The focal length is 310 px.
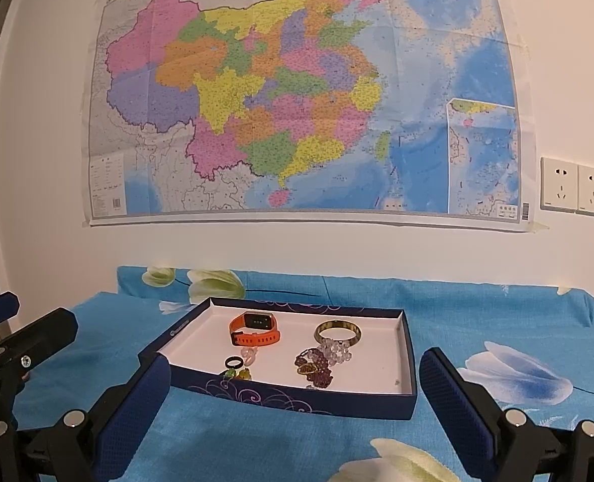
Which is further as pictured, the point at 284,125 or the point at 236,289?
the point at 236,289

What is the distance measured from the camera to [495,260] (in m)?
0.44

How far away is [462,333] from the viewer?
0.38 m

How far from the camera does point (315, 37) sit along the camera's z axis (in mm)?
445

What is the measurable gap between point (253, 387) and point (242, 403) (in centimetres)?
2.7

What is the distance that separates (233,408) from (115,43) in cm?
81.0

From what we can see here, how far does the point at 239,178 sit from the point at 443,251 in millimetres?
367

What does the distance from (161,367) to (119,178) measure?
647 millimetres

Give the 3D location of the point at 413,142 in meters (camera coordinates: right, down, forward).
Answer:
(0.183, -0.158, 0.445)

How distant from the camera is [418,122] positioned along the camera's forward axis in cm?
43.7

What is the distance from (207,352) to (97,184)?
0.53 meters

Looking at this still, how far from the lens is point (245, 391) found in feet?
0.88

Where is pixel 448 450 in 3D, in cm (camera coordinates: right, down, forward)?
(12.9, 17.2, 19.1)

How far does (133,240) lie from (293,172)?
1.277ft

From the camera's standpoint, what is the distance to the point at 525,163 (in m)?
0.40

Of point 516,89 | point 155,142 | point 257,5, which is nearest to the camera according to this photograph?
point 516,89

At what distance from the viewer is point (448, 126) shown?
426 mm

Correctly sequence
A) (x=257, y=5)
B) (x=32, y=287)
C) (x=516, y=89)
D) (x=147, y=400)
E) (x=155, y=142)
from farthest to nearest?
(x=32, y=287) → (x=155, y=142) → (x=257, y=5) → (x=516, y=89) → (x=147, y=400)

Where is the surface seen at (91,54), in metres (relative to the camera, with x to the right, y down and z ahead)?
(-0.535, -0.512, 0.569)

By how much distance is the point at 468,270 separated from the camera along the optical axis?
0.46 m

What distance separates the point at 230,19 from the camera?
1.547ft

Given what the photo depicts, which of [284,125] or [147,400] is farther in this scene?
[284,125]

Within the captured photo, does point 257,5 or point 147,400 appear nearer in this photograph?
point 147,400
